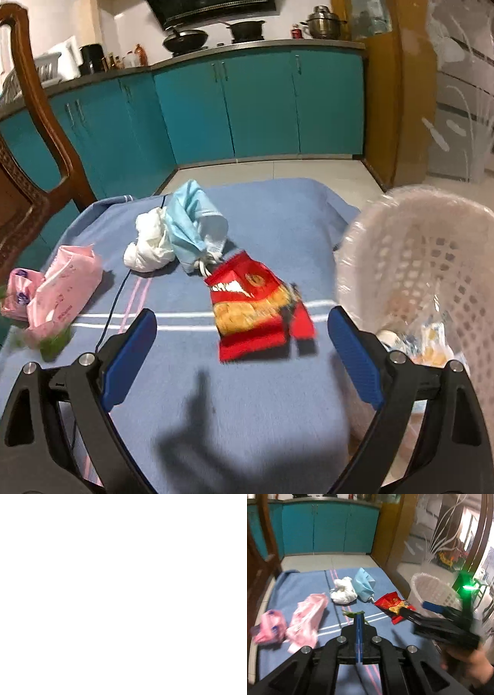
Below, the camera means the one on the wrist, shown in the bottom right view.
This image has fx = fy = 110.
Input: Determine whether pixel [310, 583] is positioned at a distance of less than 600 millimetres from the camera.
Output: Yes.
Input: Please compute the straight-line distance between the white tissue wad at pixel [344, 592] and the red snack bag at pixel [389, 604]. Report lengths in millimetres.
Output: 125
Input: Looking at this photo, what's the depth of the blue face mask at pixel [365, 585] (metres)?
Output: 0.289
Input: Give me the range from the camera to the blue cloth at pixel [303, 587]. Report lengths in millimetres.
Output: 297
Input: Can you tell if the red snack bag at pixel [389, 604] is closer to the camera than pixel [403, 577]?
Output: Yes.
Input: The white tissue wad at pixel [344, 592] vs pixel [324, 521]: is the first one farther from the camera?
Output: No.
